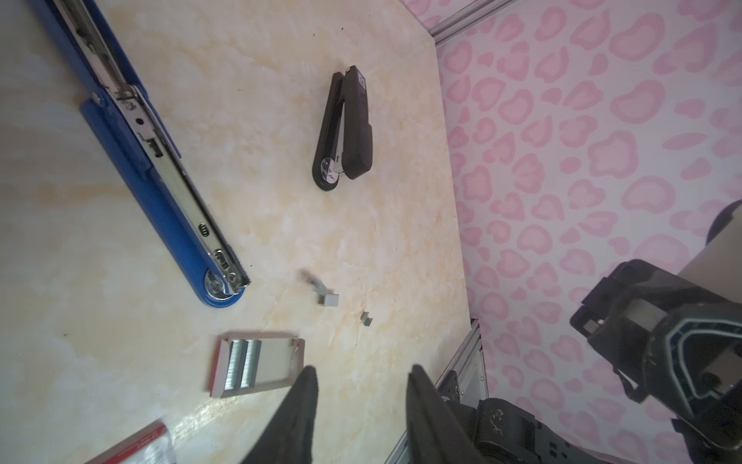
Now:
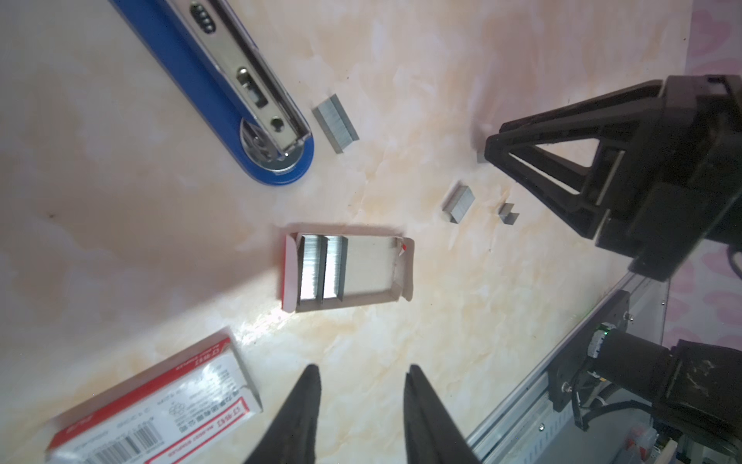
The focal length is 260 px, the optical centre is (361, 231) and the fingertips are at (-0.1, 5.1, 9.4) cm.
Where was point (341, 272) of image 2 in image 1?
[254, 367]
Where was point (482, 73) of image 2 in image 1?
[345, 237]
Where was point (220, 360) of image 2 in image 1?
[158, 442]
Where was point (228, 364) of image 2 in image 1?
[163, 445]
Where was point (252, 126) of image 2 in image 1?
[215, 275]
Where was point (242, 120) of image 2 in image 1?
[208, 271]
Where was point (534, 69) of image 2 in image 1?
[374, 234]
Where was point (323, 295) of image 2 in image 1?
[240, 385]
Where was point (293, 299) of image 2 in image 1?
[220, 387]
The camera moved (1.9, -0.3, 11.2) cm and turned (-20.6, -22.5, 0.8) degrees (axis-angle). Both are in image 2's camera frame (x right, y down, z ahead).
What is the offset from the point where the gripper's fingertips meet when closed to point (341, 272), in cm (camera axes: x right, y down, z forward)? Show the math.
Same point in image 1: (254, 367)
Lens distortion: small
Corrected for the turn = (254, 367) rotated by (20.6, 22.5, -0.8) degrees = (368, 257)
Shift in x = 368 - 341 = 27 px
Pixels from centre = 368 - 361 = 7 px
Depth = (focal length * move right - pixels from centre * move ahead) / shift = (260 * 1.9 - 7 * 11.2) / 27 = (494 - 78.4) / 27 = 415.6 / 27 = 15.4 cm
Right of the camera = (x - centre x) * depth / focal length = (341 - 361) * 15.4 / 260 = -1.2 cm
Down from the camera = (y - centre y) * depth / focal length = (272 - 231) * 15.4 / 260 = 2.4 cm
From the fingertips = (right, down, depth) - fingertips = (-1.2, 2.4, 15.4) - (-0.1, 5.1, 9.4) = (-1.1, -2.7, 6.0) cm
If I closed now, would that point be between the fingertips? no
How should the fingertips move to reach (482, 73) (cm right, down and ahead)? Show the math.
Same point in image 1: (345, 237)
Lens distortion: small, but non-square pixels can throw off triangulation
Estimated depth ~ 18.7 cm
Right of the camera ~ 8.8 cm
Down from the camera ~ -10.7 cm
From the fingertips = (right, down, depth) - fingertips = (8.8, -10.7, 18.7) - (-0.1, 5.1, 9.4) = (8.9, -15.8, 9.3) cm
If I closed now, would that point be between the fingertips? no
